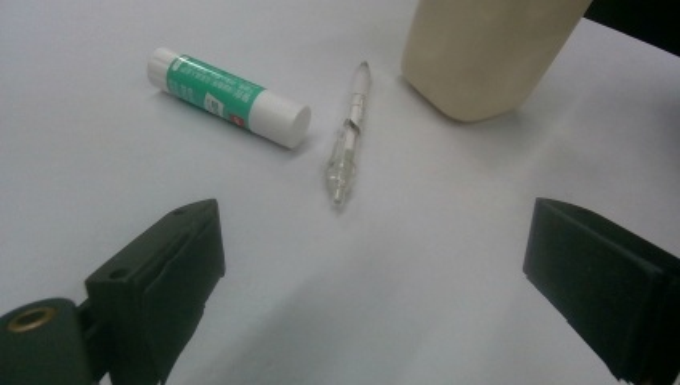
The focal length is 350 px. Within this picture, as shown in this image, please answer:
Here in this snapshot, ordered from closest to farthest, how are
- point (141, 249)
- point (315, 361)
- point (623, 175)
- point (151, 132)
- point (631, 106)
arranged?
1. point (141, 249)
2. point (315, 361)
3. point (151, 132)
4. point (623, 175)
5. point (631, 106)

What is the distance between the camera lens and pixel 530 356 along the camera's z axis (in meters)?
0.14

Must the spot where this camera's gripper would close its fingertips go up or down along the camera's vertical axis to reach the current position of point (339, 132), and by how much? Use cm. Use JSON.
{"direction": "up", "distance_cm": 4.5}

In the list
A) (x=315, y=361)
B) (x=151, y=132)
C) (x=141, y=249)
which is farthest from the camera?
(x=151, y=132)

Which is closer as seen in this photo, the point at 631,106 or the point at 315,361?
the point at 315,361

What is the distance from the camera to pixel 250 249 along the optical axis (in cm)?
15.3

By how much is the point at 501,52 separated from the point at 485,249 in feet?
0.37

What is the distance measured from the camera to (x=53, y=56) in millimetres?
219

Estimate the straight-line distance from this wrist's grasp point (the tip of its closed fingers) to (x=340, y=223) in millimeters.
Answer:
59

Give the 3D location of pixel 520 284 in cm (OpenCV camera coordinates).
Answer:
(8.6, 4.4, 16.6)

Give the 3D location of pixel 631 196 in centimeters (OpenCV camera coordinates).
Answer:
(19.1, 0.2, 22.7)

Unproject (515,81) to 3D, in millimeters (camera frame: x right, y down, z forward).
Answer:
(114, -73, 224)

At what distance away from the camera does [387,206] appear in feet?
0.60

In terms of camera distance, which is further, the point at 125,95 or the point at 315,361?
the point at 125,95

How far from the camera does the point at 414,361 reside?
134mm

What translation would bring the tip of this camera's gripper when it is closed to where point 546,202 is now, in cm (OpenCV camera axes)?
(4.2, -0.5, -2.7)

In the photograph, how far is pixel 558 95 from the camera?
308mm

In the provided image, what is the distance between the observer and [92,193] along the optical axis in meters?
0.16

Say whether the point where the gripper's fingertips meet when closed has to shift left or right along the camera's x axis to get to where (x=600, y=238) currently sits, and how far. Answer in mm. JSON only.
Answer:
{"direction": "right", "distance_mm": 44}

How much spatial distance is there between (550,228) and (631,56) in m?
0.47

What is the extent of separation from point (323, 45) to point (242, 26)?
69mm

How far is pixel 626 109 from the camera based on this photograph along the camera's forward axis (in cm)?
31.1

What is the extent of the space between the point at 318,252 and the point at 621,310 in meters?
0.11

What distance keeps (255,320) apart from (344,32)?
0.878 feet

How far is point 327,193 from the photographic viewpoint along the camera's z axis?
0.600ft

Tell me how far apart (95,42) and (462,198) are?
0.865 ft

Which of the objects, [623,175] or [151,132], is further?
[623,175]
